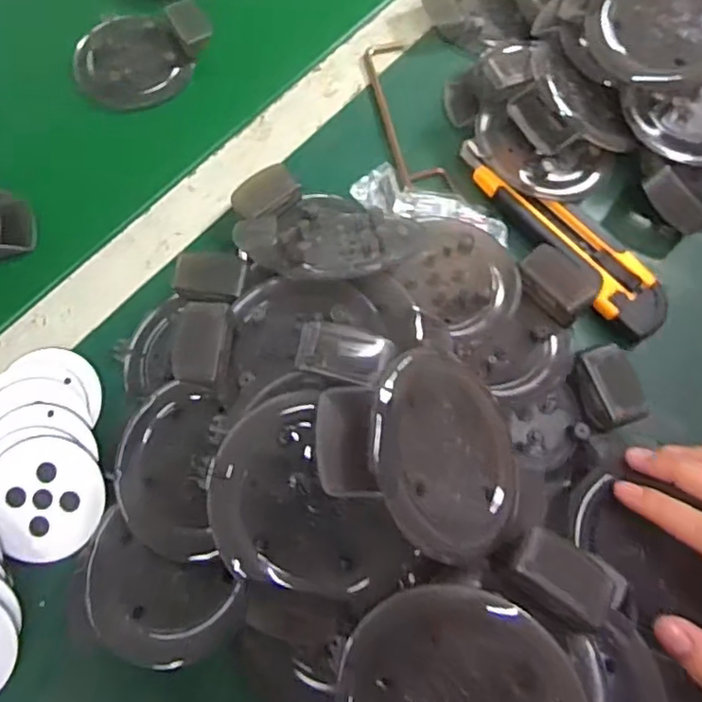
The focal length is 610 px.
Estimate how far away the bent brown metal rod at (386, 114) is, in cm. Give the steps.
Edge pixels: (381, 44), (425, 180)
Physical size across the view ≈ 10.1 cm
Size in pixels = √((425 − 381)² + (180 − 44)²) = 143 px
Distance = focal length × physical size / size in pixels = 610 × 10.1 / 143 = 43.1 cm
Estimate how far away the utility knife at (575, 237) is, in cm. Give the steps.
Edge pixels: (469, 141), (659, 329)
Physical size across the view ≈ 16.7 cm
Size in pixels = √((659 − 469)² + (329 − 141)²) = 267 px
Distance = focal length × physical size / size in pixels = 610 × 16.7 / 267 = 38.2 cm
